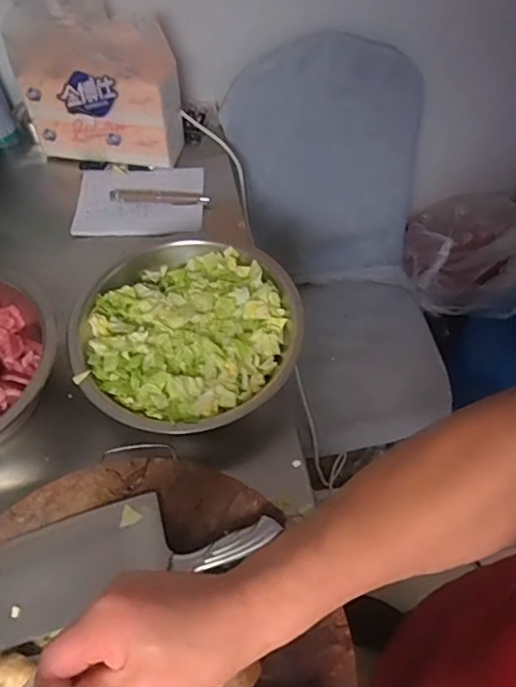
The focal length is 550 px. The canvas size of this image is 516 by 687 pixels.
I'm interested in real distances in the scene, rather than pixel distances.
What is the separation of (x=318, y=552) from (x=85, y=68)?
0.808 meters

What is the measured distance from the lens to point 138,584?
1.105ft

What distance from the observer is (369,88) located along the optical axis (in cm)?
110.4

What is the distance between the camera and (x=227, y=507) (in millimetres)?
605

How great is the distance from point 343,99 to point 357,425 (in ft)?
2.169

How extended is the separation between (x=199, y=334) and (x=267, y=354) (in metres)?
0.092

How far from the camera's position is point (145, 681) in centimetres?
31.7

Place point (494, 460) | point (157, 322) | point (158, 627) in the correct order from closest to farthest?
1. point (158, 627)
2. point (494, 460)
3. point (157, 322)

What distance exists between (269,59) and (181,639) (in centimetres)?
96.8

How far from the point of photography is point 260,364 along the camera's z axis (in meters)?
0.724

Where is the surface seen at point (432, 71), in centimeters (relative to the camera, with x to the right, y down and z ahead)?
(35.0, -54.4, 109.4)

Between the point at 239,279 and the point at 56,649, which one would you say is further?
the point at 239,279

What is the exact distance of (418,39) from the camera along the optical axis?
3.304ft

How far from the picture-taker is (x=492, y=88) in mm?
1126

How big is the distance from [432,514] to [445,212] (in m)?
1.229

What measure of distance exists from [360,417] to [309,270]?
0.401 metres

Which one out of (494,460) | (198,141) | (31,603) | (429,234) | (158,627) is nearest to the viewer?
(158,627)

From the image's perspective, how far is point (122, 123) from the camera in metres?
0.924

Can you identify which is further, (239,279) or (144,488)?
(239,279)

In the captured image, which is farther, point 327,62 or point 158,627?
point 327,62

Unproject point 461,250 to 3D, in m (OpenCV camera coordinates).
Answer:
(0.520, -0.239, 1.401)

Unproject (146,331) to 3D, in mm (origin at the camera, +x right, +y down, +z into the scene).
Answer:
(-146, -16, 732)

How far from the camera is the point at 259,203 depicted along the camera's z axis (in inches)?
48.64
